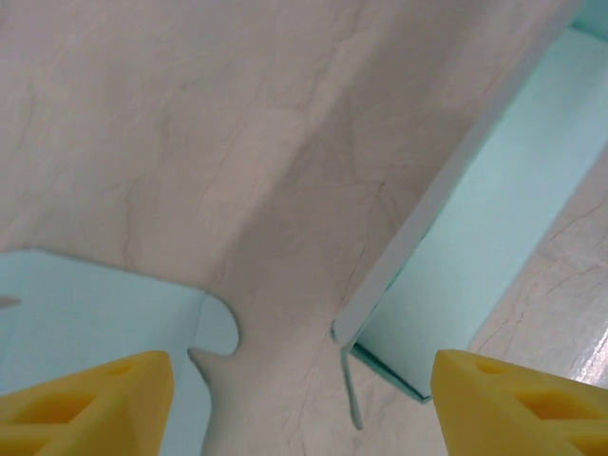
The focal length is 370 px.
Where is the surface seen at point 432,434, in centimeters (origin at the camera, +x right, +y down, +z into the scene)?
(7.7, 11.8, 21.3)

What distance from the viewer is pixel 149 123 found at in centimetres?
29.3

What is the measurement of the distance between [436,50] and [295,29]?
0.348ft

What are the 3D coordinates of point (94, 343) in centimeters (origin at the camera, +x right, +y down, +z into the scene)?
(-14.5, 8.1, 26.3)

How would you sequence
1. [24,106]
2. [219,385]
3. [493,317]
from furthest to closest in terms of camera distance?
1. [24,106]
2. [219,385]
3. [493,317]

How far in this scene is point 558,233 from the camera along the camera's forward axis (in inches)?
8.75

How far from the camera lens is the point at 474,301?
12.9 cm

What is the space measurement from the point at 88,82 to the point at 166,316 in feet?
0.70

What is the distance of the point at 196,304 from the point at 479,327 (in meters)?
0.18

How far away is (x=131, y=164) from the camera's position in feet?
0.95

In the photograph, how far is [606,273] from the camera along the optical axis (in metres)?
0.21

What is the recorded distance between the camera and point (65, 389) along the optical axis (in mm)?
71

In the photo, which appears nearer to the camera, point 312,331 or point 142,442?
point 142,442

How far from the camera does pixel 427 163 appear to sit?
24.6 cm

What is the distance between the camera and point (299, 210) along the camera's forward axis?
25.5 cm

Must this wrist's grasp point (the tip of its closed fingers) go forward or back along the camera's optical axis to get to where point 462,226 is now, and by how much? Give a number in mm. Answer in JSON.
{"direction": "forward", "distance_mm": 39}

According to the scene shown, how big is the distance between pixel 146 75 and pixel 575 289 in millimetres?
339

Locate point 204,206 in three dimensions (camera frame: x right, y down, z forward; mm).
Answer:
(-68, -16, 270)

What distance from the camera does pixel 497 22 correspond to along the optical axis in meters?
0.26

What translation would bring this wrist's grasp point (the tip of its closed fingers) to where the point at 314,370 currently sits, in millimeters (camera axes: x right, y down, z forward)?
(9, 53, 140)

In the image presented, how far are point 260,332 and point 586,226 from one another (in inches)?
8.25

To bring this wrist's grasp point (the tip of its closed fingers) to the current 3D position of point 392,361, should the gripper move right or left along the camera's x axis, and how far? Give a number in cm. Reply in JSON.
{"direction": "right", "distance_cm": 3.2}

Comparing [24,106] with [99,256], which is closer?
[99,256]

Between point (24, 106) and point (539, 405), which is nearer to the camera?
point (539, 405)

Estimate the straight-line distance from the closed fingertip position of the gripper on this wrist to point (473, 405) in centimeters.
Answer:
3.9

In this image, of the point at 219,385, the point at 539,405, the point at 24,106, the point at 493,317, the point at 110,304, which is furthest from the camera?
the point at 24,106

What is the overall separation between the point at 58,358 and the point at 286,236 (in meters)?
0.19
